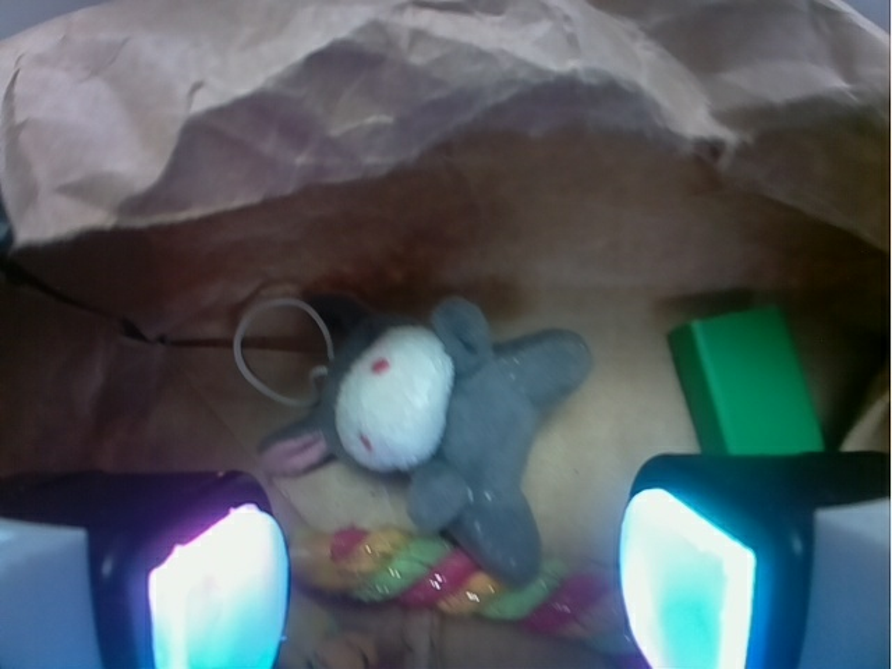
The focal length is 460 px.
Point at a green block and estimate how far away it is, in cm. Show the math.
Location: (744, 381)
Edges: (687, 407), (803, 371)
Apparent span = √((803 - 687)² + (407 - 371)²) = 121 px
Actual span ≈ 3.3 cm
Depth = focal length · actual span / apparent span = 460 · 3.3 / 121 = 12.5 cm
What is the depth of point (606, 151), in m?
0.106
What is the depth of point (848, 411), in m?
0.128
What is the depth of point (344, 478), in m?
0.125
